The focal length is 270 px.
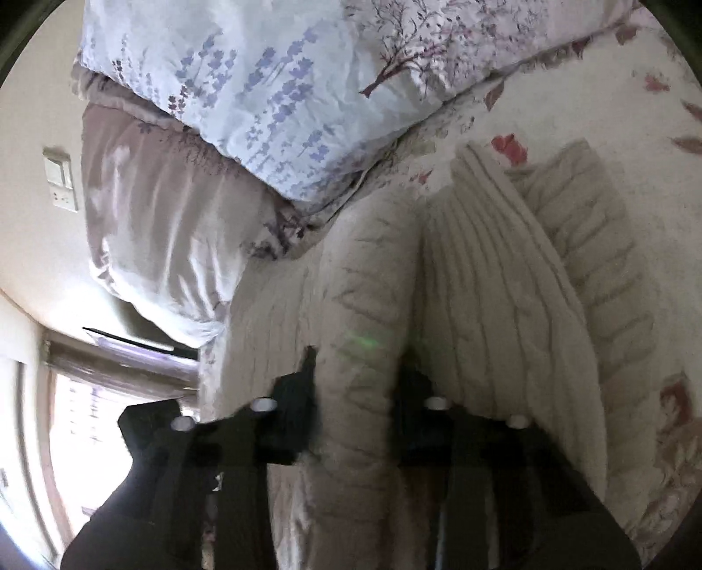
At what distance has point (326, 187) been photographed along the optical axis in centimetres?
22.5

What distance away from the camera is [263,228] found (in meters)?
0.272

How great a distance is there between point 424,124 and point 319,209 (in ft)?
0.416

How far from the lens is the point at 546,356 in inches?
2.84

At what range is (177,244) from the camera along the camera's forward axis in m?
0.276

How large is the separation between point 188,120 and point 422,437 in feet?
0.925

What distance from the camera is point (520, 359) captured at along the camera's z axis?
80mm

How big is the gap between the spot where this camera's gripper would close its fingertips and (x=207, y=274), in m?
0.254

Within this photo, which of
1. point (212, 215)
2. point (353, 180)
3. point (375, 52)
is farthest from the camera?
point (212, 215)

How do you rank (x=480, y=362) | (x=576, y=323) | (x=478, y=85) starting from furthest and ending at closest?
(x=478, y=85)
(x=480, y=362)
(x=576, y=323)

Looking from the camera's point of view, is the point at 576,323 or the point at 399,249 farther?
the point at 399,249

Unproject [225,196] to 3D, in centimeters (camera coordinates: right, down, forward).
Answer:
(-13.1, -9.2, 25.0)

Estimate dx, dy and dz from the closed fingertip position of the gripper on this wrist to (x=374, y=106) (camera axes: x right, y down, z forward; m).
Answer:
(0.015, -0.156, 0.023)

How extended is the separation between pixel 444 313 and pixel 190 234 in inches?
11.14

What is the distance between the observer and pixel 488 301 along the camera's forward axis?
0.097 meters

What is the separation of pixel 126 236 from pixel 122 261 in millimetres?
54

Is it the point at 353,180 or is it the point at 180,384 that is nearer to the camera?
the point at 353,180

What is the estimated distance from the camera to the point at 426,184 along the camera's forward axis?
166 mm

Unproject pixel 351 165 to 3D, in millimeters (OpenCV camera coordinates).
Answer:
(1, -96, 204)

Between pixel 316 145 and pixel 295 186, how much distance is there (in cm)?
4.9

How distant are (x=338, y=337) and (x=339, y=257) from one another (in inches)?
1.30

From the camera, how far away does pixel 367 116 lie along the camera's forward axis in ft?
0.526

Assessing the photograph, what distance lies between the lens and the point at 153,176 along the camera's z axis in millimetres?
220

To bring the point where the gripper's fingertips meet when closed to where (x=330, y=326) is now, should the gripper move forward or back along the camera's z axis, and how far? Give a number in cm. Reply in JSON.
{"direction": "back", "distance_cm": 3.0}

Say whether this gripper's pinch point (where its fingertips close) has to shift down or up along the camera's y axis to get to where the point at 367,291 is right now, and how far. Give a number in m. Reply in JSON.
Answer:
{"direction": "up", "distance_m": 0.034}

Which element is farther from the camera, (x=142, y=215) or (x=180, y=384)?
(x=180, y=384)

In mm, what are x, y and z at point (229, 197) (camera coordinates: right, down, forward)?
(-126, -90, 251)
